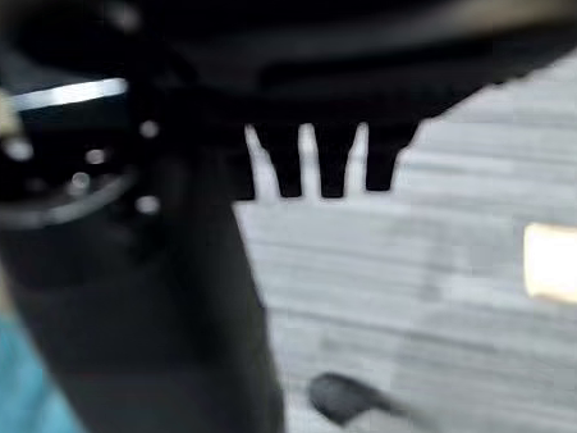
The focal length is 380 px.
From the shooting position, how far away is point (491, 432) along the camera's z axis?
0.538 metres

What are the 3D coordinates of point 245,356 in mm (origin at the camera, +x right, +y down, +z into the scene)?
(-10, 32, 90)

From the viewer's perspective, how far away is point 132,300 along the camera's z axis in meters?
0.071

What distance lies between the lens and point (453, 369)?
22.34 inches

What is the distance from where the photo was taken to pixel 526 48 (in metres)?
0.059

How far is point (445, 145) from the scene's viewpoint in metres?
0.647

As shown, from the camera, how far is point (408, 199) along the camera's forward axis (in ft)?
2.105

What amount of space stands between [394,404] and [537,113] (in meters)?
0.531

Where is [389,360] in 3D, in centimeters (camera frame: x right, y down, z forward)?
(15.7, 22.2, 59.3)

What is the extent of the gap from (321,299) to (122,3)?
2.039ft

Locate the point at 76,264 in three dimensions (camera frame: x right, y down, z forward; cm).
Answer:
(-3.3, 0.7, 6.4)

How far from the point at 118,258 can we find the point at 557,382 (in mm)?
663

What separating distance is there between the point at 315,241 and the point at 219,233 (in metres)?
0.597

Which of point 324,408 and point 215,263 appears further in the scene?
point 324,408

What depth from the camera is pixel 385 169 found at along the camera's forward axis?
138 millimetres

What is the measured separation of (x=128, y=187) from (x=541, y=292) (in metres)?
0.653

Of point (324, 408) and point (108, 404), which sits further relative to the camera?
point (324, 408)

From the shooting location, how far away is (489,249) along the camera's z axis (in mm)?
589

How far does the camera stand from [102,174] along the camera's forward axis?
64 mm

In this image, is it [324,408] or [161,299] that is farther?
[324,408]

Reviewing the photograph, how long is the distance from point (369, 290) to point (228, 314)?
0.570 meters
